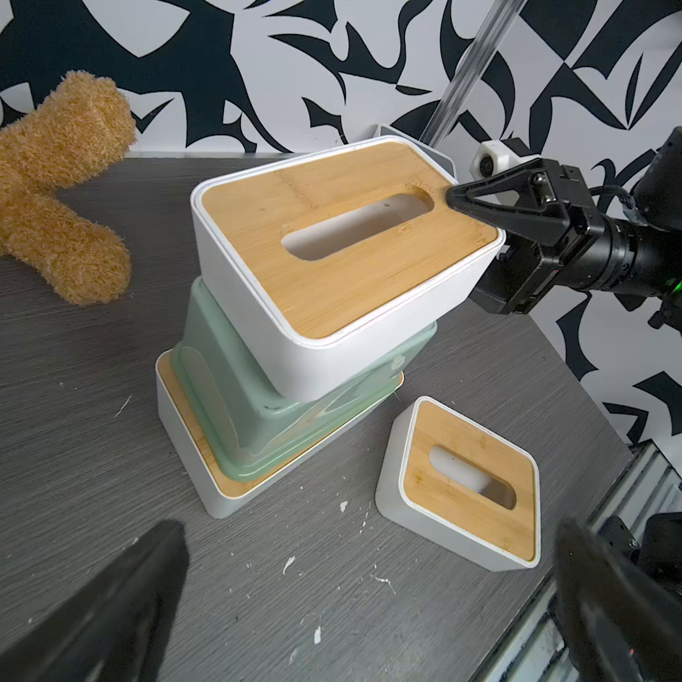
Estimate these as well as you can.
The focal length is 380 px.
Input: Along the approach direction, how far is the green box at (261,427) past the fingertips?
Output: 4.8in
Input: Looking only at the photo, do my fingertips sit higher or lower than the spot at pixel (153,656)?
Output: Higher
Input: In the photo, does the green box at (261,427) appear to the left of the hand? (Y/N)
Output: Y
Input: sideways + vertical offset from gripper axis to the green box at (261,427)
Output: 2.4in left, 2.7in down
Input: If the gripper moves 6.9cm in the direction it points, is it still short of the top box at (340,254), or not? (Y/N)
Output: Y
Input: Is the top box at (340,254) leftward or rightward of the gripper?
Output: Left
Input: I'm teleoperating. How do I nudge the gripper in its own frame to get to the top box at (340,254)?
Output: 0.5in left, 0.9in up, 6.1in forward
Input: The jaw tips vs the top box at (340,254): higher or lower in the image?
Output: Lower
